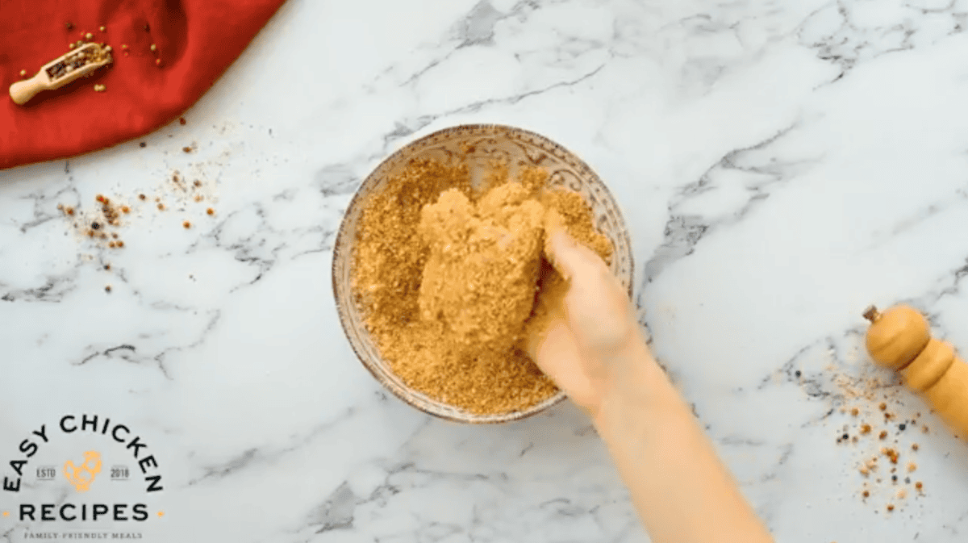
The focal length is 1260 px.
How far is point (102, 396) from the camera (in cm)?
80.0
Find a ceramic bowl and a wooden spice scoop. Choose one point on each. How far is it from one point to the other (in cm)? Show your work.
Ceramic bowl: pixel (478, 163), depth ≈ 75.9 cm
Wooden spice scoop: pixel (61, 72), depth ≈ 78.1 cm
Offset in the image plane ≈ 26.6 cm
Depth offset = 78.1 − 75.9 = 2.2 cm
Total distance = √(offset in the image plane² + depth offset²) = √(26.6² + 2.2²) = 26.7 cm
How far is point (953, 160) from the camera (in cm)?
79.0
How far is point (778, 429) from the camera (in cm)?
78.9
